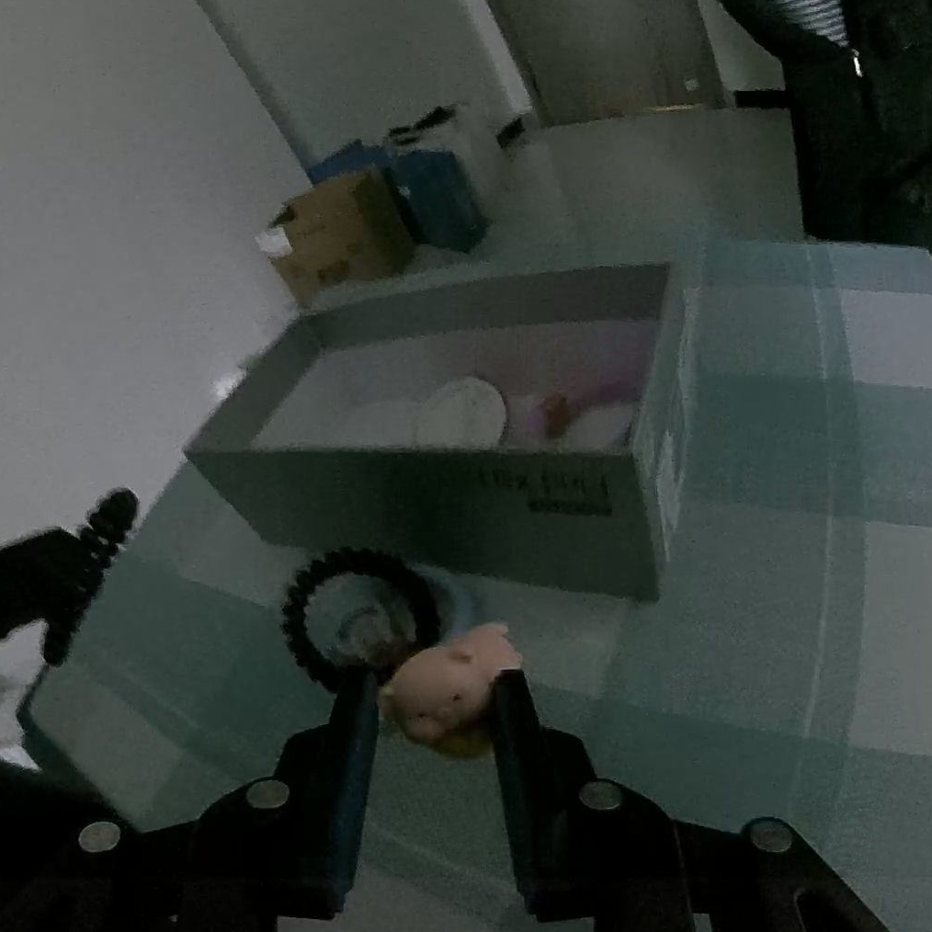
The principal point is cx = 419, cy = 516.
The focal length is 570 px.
### Assuming the axes x right, y down, z forward, what is the location of the pink pig charm in cm relative to the camera?
(0.1, 3.0, 11.1)

